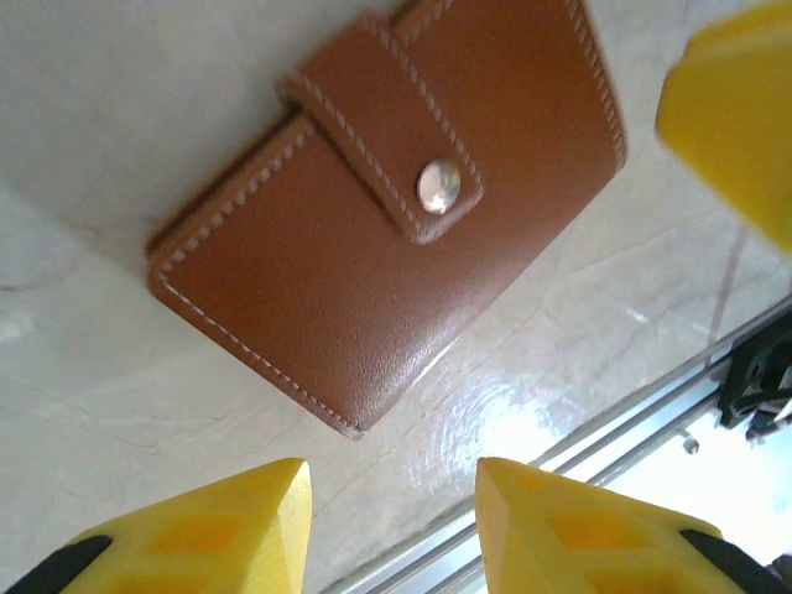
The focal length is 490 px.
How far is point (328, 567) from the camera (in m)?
0.177
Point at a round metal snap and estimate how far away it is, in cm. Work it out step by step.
Position in the image: (441, 178)
Edge pixels: (439, 160), (439, 214)
Size in pixels = 214 − 160 = 54 px
Physical size ≈ 1.1 cm
Distance from the camera = focal length × physical size ÷ size in pixels = 490 × 1.1 ÷ 54 = 10.0 cm
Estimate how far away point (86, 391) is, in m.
0.104
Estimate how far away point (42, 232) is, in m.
0.088
